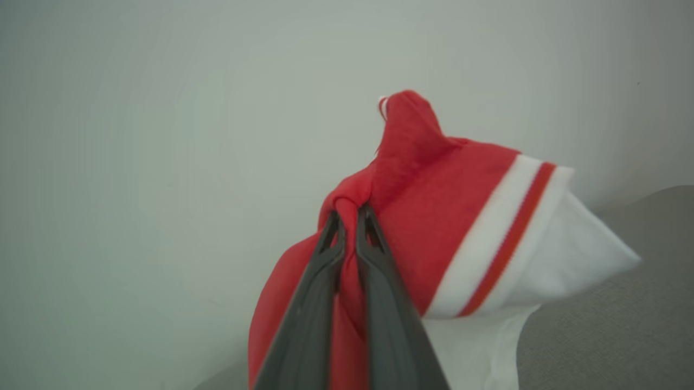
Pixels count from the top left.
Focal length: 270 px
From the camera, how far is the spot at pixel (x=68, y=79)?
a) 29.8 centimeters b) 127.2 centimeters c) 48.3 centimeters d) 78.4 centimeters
a
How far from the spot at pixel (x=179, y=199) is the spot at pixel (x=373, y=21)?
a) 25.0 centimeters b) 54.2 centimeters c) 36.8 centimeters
c
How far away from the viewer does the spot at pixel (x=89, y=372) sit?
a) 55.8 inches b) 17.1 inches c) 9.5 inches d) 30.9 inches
b
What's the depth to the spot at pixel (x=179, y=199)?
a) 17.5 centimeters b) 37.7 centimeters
b
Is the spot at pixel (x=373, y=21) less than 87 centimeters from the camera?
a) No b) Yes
b
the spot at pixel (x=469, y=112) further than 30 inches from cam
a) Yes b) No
b
